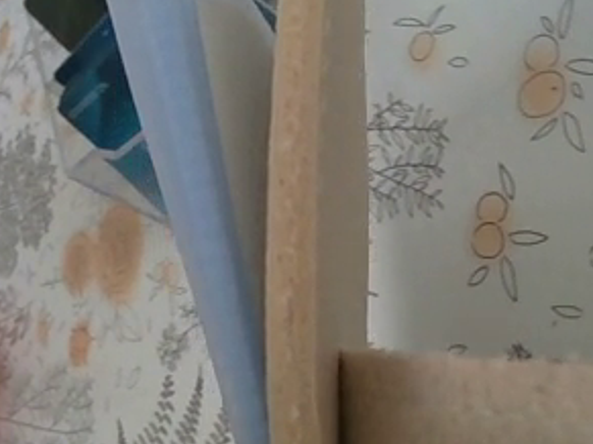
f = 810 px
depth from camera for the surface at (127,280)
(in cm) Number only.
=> 34.3
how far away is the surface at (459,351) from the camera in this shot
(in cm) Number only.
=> 20.0
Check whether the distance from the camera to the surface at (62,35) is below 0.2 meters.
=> no
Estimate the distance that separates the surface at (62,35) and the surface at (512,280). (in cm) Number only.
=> 18.3
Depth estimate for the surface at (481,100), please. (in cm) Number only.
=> 20.2
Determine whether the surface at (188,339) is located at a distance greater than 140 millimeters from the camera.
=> yes
